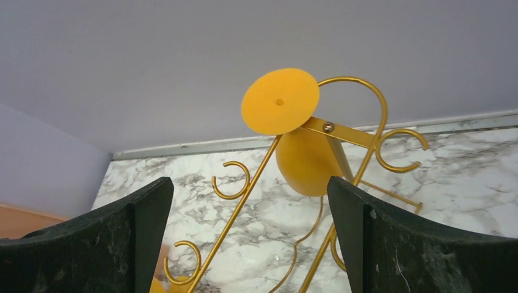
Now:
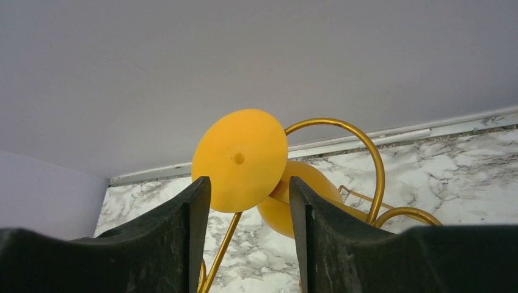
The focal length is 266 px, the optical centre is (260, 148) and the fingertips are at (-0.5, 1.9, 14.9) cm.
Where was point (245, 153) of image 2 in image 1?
[285, 98]
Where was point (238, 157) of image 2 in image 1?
[279, 101]
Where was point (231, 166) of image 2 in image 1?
[273, 106]
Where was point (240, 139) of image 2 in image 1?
[281, 89]
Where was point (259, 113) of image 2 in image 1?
[298, 71]
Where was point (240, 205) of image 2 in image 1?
[279, 130]
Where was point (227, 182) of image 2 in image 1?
[269, 116]
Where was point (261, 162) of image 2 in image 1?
[297, 105]
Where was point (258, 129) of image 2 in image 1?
[296, 82]
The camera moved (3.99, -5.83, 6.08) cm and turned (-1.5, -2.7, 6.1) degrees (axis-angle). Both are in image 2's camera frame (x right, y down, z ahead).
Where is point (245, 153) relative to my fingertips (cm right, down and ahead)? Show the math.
Match in image 1: (285, 98)
Lens distortion: small
Corrected for the turn = (285, 98) rotated by (1.5, 2.7, -6.1) degrees = (292, 87)
Shift in y = 87 − 153 = -66 px
Pixels from centre = 87 − 148 = -61 px
Depth = (focal length × move down − pixels from centre × move ahead) ÷ shift = (266 × (-5.83) − (-61) × 6.08) ÷ (-66) = (-1550.78 − (-370.88)) ÷ (-66) = -1179.9 ÷ (-66) = 17.9 cm
Right of the camera = (x − centre x) × depth ÷ focal length = (245 − 260) × 17.9 ÷ 266 = -1.0 cm
Down from the camera = (y − centre y) × depth ÷ focal length = (153 − 148) × 17.9 ÷ 266 = 0.3 cm
From the fingertips = (right, down, depth) − fingertips = (-1.0, 0.3, 17.9) − (-0.5, 1.9, 14.9) = (-0.5, -1.6, 3.0) cm
Would closing now pinch that exact spot? no
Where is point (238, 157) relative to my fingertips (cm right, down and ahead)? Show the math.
Match in image 1: (279, 101)
Lens distortion: small
Corrected for the turn = (279, 101) rotated by (1.5, 2.7, -6.1) degrees = (286, 91)
Shift in y = 91 − 157 = -66 px
Pixels from centre = 91 − 148 = -57 px
Depth = (focal length × move down − pixels from centre × move ahead) ÷ shift = (266 × (-5.83) − (-57) × 6.08) ÷ (-66) = (-1550.78 − (-346.56)) ÷ (-66) = -1204.22 ÷ (-66) = 18.2 cm
Right of the camera = (x − centre x) × depth ÷ focal length = (238 − 260) × 18.2 ÷ 266 = -1.5 cm
Down from the camera = (y − centre y) × depth ÷ focal length = (157 − 148) × 18.2 ÷ 266 = 0.6 cm
From the fingertips = (right, down, depth) − fingertips = (-1.5, 0.6, 18.2) − (-0.5, 1.9, 14.9) = (-1.0, -1.3, 3.3) cm
Would closing now pinch that exact spot? no
